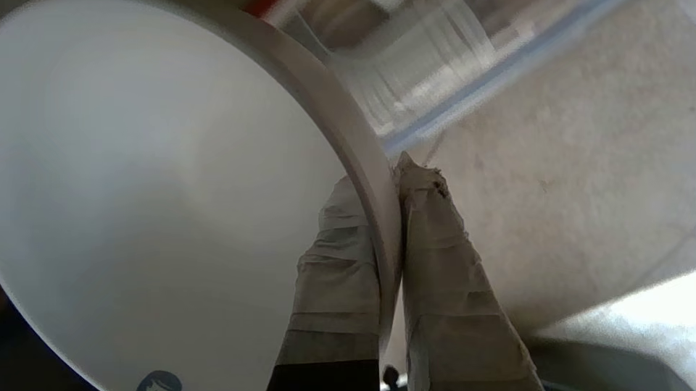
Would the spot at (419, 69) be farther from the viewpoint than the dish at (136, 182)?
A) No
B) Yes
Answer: B) Yes
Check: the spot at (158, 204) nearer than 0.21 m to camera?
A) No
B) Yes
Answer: B) Yes
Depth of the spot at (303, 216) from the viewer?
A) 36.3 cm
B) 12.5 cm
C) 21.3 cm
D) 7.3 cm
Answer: B) 12.5 cm
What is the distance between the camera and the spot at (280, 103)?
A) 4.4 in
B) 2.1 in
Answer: A) 4.4 in
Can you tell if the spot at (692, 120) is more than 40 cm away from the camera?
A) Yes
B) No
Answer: A) Yes
